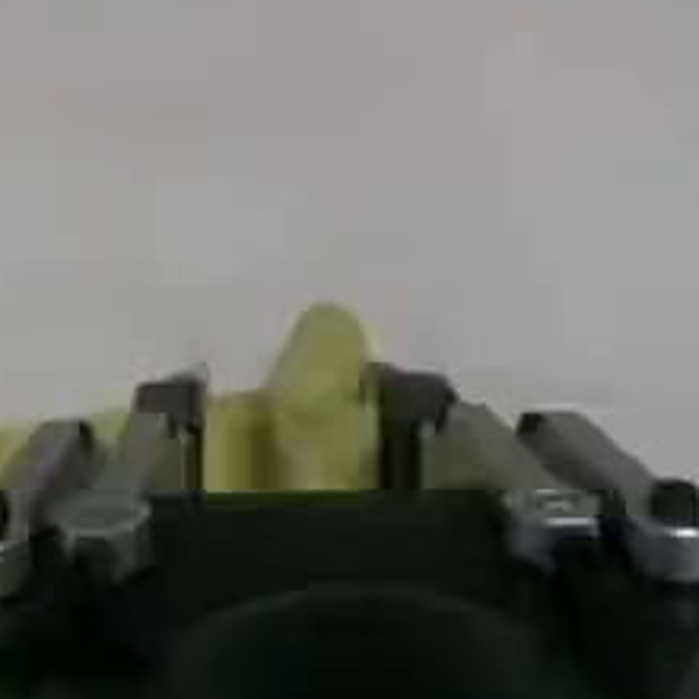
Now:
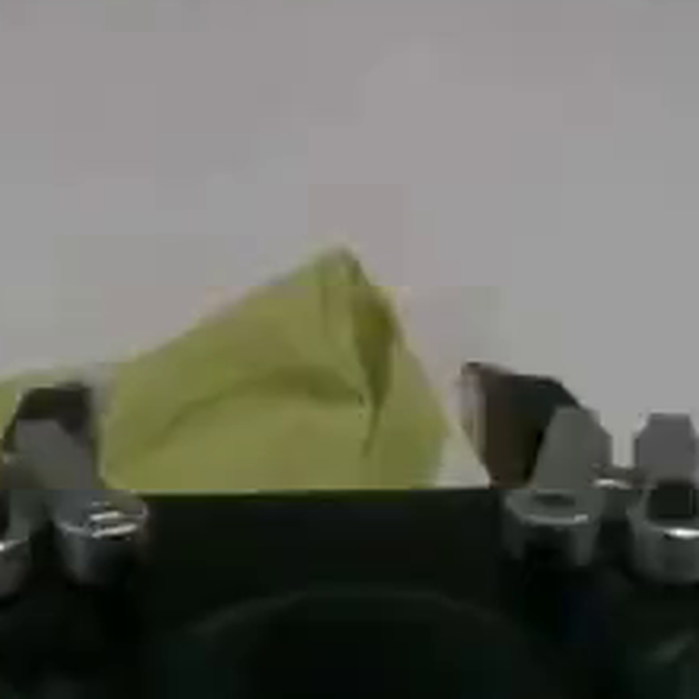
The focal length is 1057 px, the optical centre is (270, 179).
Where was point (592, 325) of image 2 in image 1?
out of view
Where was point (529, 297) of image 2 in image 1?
out of view
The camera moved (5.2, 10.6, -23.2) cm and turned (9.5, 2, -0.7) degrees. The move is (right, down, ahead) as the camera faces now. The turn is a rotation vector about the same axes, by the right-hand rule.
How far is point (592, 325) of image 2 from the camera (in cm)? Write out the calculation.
In image 1: out of view, so can't triangulate
Depth ≈ 32.9 cm
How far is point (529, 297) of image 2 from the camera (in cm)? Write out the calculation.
In image 1: out of view, so can't triangulate
Depth ≈ 34.3 cm
